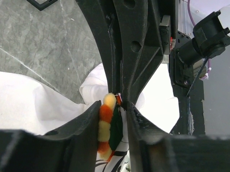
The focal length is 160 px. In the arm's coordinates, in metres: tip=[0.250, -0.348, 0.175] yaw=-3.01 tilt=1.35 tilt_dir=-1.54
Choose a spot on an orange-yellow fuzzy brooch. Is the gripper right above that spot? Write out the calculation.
Orange-yellow fuzzy brooch: at (106, 123)
Spot straight below the gripper: (114, 105)
Gap right in the image ≈ -0.010 m
Gap up in the image ≈ -0.020 m
Image right, in the arm's axes = (cos(yaw), sin(yaw)) = (cos(-3.01), sin(-3.01)) = (-0.991, -0.131)
Image up, in the arm's axes = (-sin(yaw), cos(yaw)) = (0.131, -0.991)
Move = gap right × image right + gap up × image up = -0.010 × (-0.991, -0.131) + (-0.020) × (0.131, -0.991) = (0.007, 0.021) m
Goal = tip + move = (0.250, -0.348) + (0.007, 0.021) = (0.257, -0.327) m
Distance to move = √(0.007² + 0.021²) = 0.022 m
Lined up (within 0.02 m)? 0.022 ≥ 0.02, so no
